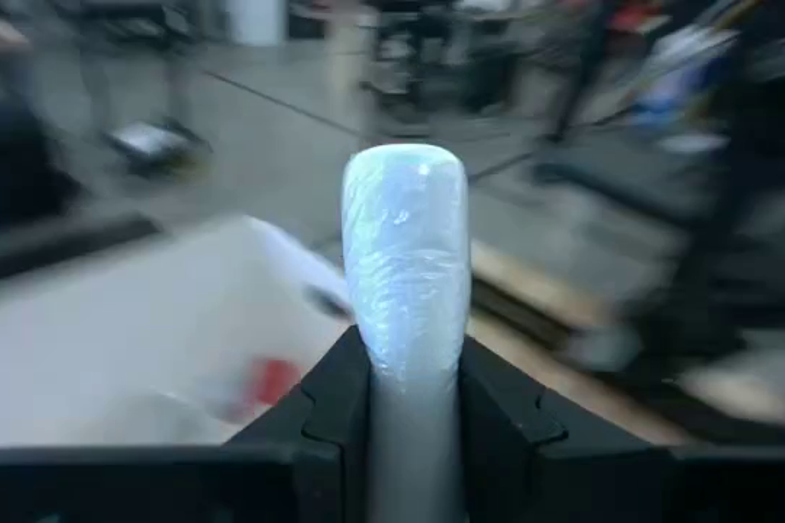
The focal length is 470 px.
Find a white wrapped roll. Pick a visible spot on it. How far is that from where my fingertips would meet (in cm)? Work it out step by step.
Where the fingertips would meet: pixel (406, 349), depth ≈ 11.0 cm
White wrapped roll: pixel (401, 249), depth ≈ 9.0 cm
Ahead = object depth - fingertip depth = 9.0 - 11.0 = -2.0 cm
Right of the fingertips ≈ -0.3 cm
Down from the fingertips ≈ -2.2 cm
Straight-line distance = √(ahead² + right² + down²) = √((-2.0)² + (-0.3)² + (-2.2)²) = 3.0 cm
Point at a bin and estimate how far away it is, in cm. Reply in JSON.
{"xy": [112, 334], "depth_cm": 43.8}
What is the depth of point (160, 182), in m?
2.743
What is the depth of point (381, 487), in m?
0.086
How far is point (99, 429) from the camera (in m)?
0.471
